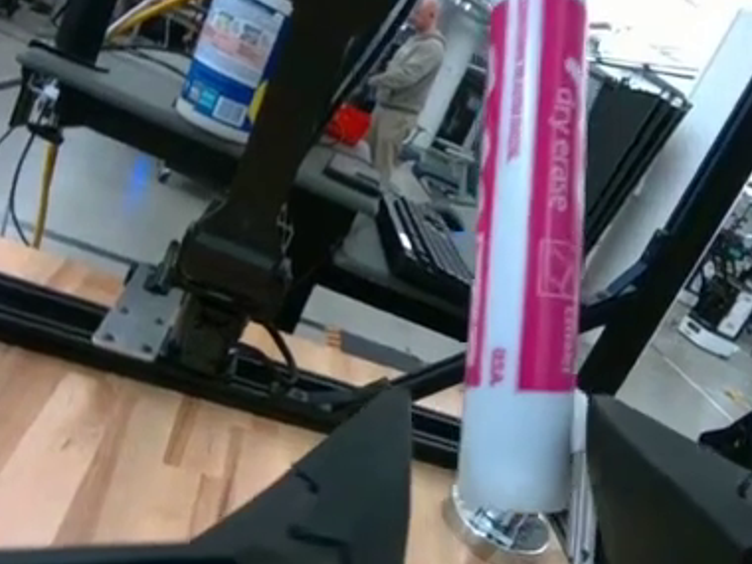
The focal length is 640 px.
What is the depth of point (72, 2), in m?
0.773
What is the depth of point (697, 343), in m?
5.174
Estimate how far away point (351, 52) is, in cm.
42.7
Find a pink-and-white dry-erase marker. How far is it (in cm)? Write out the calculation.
Location: (525, 244)
Endpoints: (478, 225), (581, 231)
Apparent size = √((581 - 478)² + (231 - 225)²) = 103 px
True size ≈ 1.8 cm
Distance from the camera = focal length × true size / apparent size = 640 × 1.8 / 103 = 11.2 cm
